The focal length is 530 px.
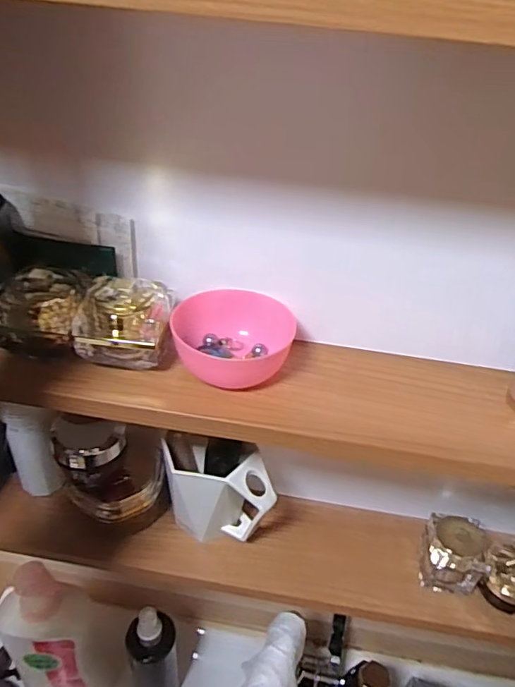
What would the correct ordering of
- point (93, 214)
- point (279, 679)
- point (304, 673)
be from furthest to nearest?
point (304, 673), point (279, 679), point (93, 214)

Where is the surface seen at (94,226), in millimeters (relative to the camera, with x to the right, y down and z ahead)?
(-117, -84, 384)

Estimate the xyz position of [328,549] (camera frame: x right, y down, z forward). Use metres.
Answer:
(0.067, 0.196, 0.506)

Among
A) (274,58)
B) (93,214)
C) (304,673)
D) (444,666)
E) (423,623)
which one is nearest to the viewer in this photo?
(274,58)

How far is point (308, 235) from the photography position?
0.41 metres

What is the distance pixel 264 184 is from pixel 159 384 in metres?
0.16

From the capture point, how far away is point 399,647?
738mm

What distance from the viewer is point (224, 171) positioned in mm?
377

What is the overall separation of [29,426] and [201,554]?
191 millimetres

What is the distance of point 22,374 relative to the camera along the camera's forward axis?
15.11 inches

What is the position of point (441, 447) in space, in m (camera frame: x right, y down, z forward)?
(0.121, 0.068, 0.351)

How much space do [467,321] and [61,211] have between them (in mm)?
315

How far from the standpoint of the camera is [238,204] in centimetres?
39.2

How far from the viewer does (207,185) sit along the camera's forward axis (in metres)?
0.38

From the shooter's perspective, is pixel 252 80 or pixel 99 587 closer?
pixel 252 80

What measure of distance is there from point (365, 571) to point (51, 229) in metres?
0.40

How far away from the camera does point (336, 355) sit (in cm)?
41.8

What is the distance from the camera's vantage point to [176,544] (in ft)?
1.61

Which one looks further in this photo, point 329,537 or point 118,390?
point 329,537

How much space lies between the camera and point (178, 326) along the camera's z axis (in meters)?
0.39

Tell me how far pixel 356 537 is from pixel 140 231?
35.0 cm

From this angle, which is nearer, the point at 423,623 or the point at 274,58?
the point at 274,58

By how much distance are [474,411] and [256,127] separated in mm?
249
